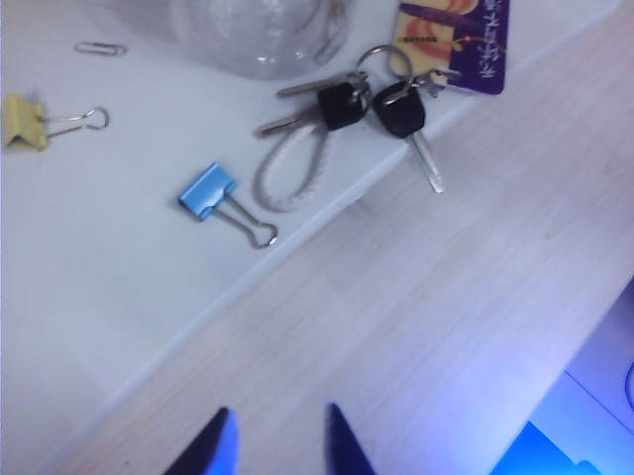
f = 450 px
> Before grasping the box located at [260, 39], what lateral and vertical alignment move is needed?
3.0 centimetres left, 5.4 centimetres up.
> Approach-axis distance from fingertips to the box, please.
21.6 centimetres.
